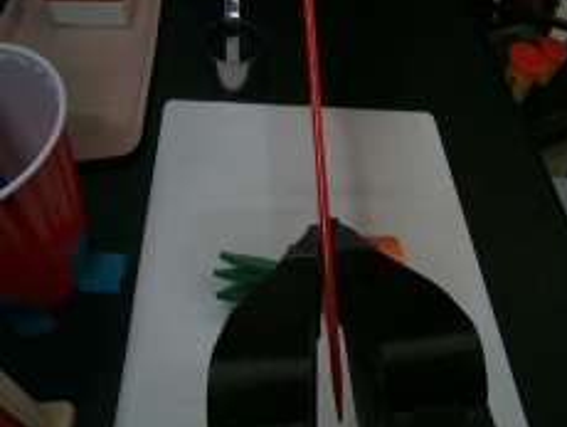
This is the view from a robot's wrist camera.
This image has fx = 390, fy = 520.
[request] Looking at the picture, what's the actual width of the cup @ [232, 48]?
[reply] Approx. 4.8 cm.
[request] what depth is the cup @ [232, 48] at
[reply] Approx. 41.5 cm.
